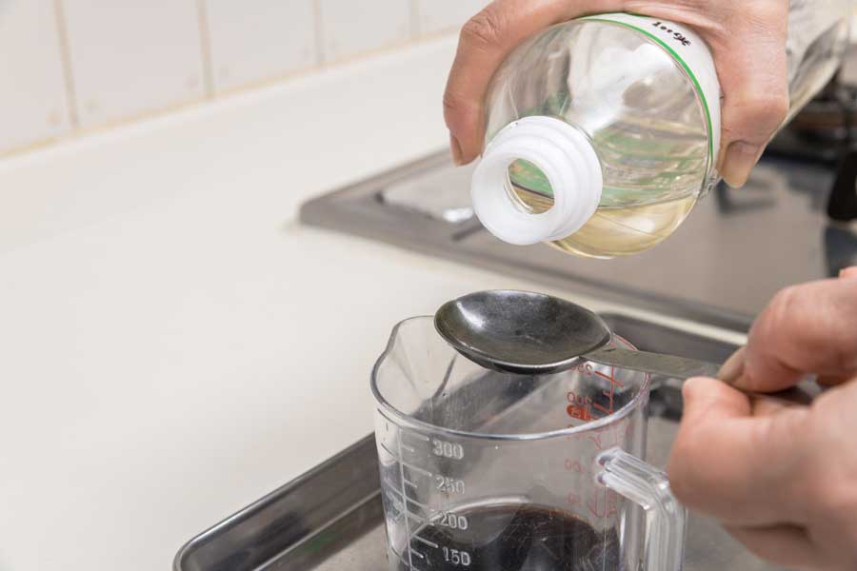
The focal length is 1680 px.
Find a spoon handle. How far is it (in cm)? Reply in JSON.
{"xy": [690, 370], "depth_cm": 43.2}
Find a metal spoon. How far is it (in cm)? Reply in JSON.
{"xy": [551, 338], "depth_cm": 47.1}
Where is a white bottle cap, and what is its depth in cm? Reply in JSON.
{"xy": [558, 170], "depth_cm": 44.0}
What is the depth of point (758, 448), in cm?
36.8
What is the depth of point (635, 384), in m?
0.447
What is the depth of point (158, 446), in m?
0.542
